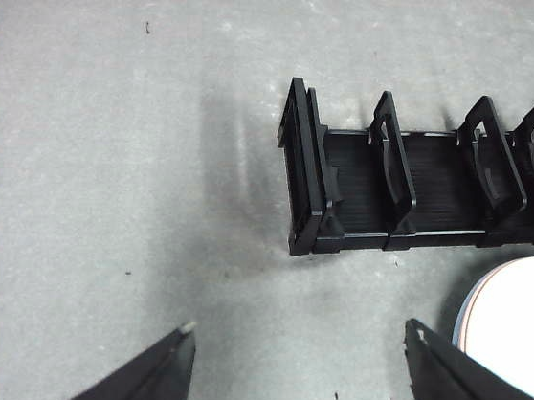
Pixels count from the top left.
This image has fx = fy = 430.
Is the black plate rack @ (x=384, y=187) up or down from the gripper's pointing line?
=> down
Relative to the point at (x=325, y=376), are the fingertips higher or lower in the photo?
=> higher
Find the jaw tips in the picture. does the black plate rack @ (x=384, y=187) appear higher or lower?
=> higher
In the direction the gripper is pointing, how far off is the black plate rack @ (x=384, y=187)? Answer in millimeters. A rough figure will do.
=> 274mm
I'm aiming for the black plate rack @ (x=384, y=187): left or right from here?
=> right
